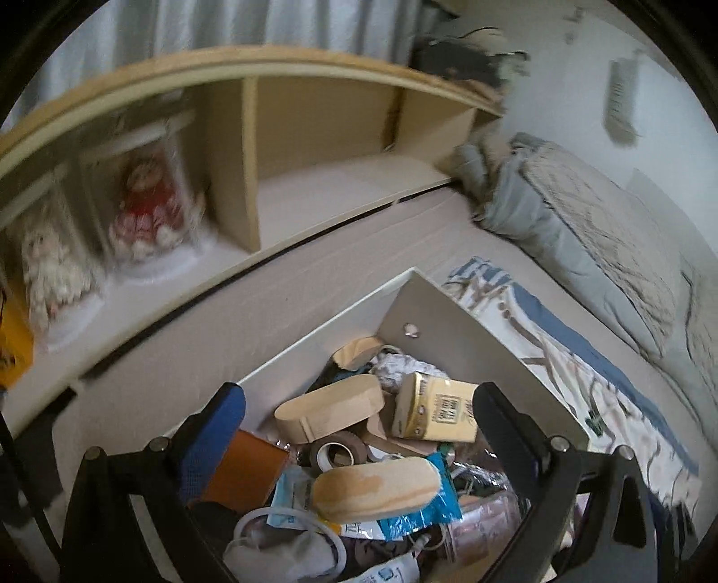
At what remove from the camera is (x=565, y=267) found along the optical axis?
1.732ft

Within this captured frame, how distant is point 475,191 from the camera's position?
0.68 m

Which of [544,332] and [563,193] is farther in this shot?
[563,193]

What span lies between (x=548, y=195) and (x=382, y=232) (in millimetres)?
440

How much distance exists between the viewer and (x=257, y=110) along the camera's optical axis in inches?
17.41

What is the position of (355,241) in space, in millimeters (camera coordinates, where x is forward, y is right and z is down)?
(483, -1, -118)

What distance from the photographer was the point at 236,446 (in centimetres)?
17.2

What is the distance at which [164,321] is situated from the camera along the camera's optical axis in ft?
1.02

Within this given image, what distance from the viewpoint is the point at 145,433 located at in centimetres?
21.4

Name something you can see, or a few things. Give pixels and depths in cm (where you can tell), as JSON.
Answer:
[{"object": "cream-and-gold carton", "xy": [438, 413], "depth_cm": 20.0}, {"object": "white cable", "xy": [270, 512]}]

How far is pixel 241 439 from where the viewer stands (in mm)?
176

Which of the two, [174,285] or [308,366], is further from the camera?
[174,285]

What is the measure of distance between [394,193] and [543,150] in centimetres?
54.1

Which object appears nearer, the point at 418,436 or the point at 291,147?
the point at 418,436

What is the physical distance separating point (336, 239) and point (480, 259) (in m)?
0.29

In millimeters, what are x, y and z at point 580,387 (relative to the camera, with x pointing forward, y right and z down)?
(329, 369, 132)

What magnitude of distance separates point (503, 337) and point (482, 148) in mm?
575

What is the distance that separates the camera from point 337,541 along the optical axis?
0.445 ft
